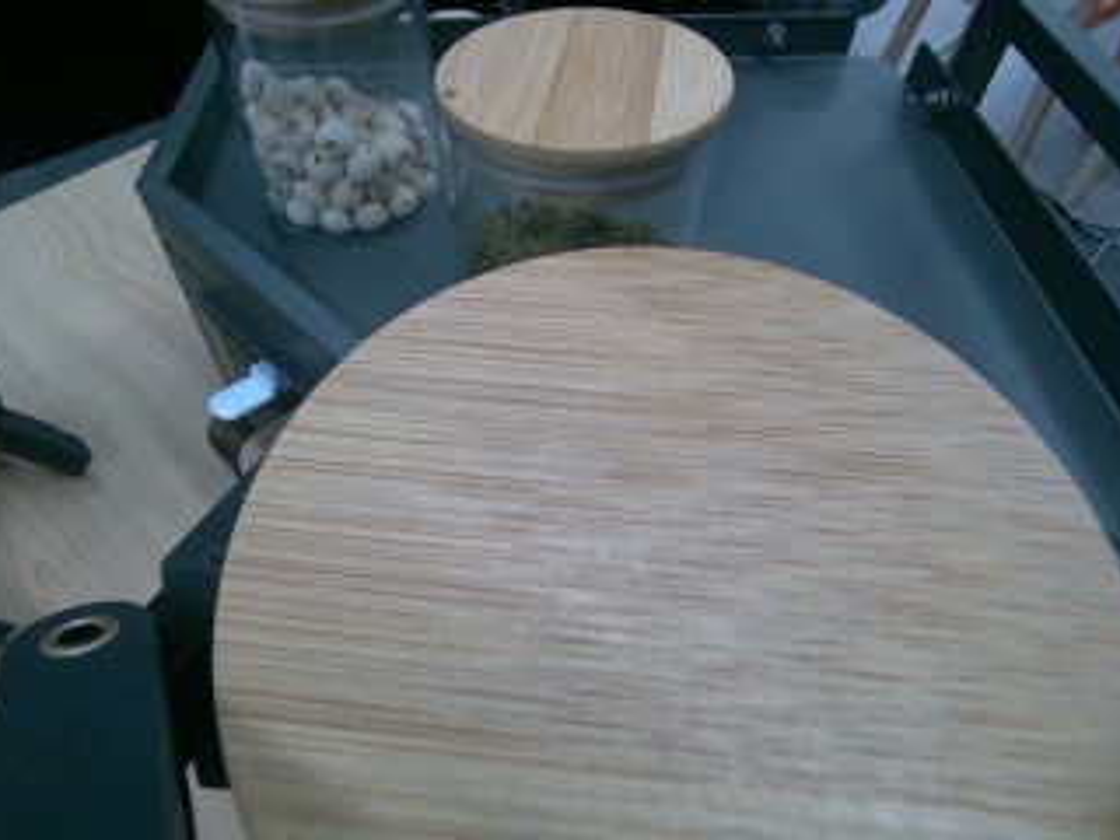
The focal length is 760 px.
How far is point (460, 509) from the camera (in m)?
0.07
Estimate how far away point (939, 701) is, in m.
0.06
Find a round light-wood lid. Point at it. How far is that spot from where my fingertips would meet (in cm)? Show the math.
Where the fingertips would meet: at (612, 464), depth ≈ 11.2 cm
Round light-wood lid: at (687, 561), depth ≈ 6.6 cm
Forward = object depth - fingertip depth = 6.6 - 11.2 = -4.6 cm
Right of the fingertips ≈ 0.3 cm
Down from the fingertips ≈ 0.6 cm
Straight-line distance = √(forward² + right² + down²) = √((-4.6)² + 0.3² + 0.6²) = 4.6 cm
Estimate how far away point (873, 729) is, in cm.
5.9
